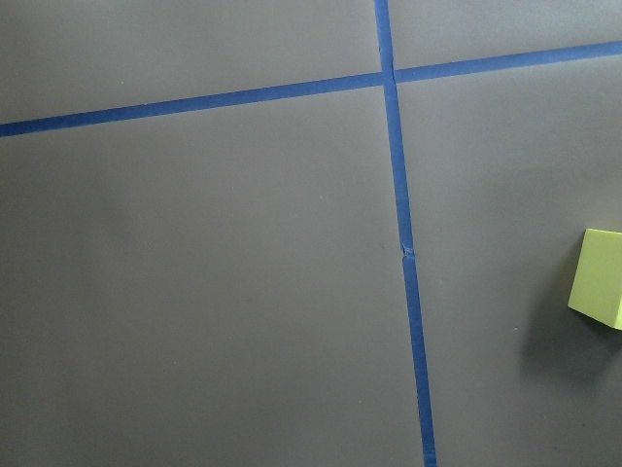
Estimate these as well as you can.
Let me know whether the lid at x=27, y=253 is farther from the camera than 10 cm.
no lid in view

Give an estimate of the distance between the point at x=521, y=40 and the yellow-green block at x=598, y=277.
18.3 cm

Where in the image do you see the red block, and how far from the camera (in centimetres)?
no red block visible

